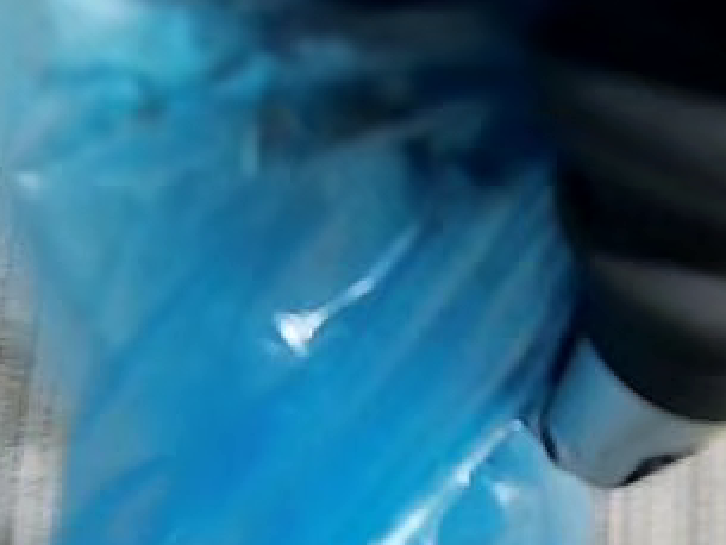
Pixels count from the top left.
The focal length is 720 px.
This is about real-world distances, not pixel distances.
measured distance the spot at pixel <427, 139> to the spot at pixel <36, 467> ... 0.458 meters
the spot at pixel <36, 467> depth ... 0.502 meters
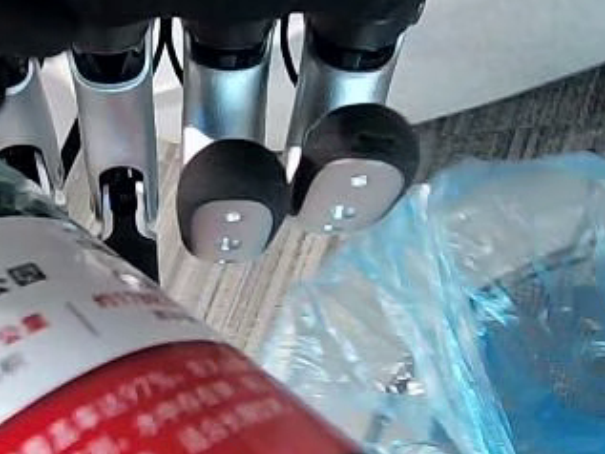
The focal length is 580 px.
measured distance the spot at pixel <577, 35> to the spot at pixel <558, 39> ... 0.010 meters
the spot at pixel <94, 432> depth ... 0.058 meters
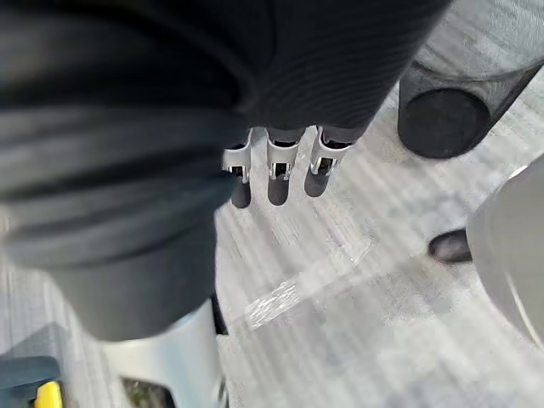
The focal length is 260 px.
measured distance the spot at pixel <388, 273> to the spot at pixel <205, 97> ... 0.557 meters
the spot at pixel <205, 97> depth ... 0.050 meters
